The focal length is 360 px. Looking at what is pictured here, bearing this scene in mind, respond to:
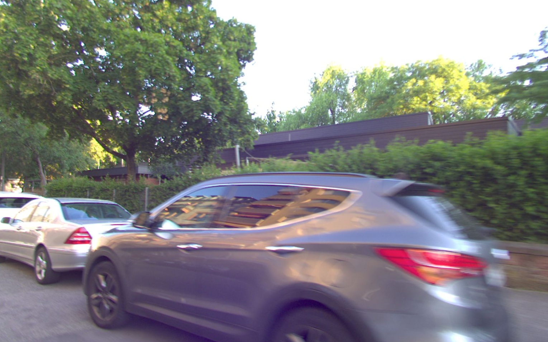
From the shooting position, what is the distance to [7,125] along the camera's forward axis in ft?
73.0

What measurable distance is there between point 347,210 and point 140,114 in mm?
12553

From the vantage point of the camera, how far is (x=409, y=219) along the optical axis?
2253 mm

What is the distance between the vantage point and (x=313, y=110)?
156 feet

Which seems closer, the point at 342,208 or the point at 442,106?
the point at 342,208

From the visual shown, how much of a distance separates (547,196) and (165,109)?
1086 centimetres

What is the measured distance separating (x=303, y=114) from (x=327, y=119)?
3680 mm

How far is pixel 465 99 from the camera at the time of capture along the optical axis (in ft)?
108

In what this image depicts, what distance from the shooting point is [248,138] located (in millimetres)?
13300

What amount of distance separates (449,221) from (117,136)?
13279mm

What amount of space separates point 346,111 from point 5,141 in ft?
130

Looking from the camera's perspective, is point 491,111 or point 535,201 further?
point 491,111

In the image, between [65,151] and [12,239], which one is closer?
[12,239]

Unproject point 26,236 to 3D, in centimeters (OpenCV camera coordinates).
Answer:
(-437, 113, 610)

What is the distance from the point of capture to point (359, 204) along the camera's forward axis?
248cm

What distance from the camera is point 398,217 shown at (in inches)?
90.4

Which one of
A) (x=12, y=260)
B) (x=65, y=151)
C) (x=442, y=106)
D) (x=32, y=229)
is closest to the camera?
(x=32, y=229)

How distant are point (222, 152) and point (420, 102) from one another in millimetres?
23067

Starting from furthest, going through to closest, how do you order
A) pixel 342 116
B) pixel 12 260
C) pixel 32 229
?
pixel 342 116
pixel 12 260
pixel 32 229

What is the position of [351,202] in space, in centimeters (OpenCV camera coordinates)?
(53, 21, 250)

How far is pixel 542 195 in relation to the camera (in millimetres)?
5925

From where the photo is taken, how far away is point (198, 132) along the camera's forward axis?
14138 mm

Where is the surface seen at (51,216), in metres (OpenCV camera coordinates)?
(-3.79, 0.75, 5.91)
